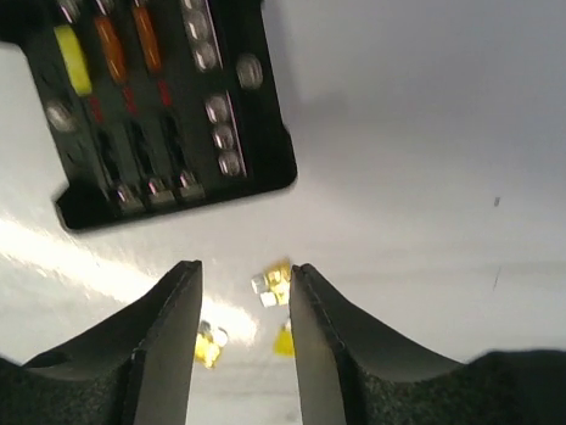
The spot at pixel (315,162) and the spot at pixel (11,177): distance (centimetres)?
~12.8 centimetres
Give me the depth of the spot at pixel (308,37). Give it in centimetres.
~18.9 centimetres
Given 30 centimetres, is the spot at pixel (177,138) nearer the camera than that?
yep
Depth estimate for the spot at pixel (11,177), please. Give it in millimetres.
~193 millimetres
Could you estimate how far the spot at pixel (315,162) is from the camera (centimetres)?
~20.5 centimetres
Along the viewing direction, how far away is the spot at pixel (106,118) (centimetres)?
~16.6 centimetres
